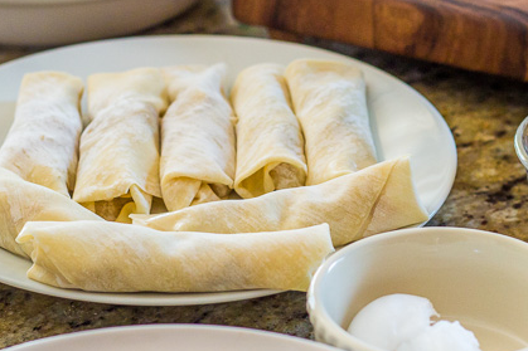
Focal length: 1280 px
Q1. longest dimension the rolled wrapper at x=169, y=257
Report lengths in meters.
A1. About 0.115 m, I think.

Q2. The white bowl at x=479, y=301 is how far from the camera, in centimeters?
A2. About 47.6 cm.

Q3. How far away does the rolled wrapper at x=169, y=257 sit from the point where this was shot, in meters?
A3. I'd say 0.485 m.

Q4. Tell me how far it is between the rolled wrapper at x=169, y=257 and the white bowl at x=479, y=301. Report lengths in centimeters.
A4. 11.8 cm or so.

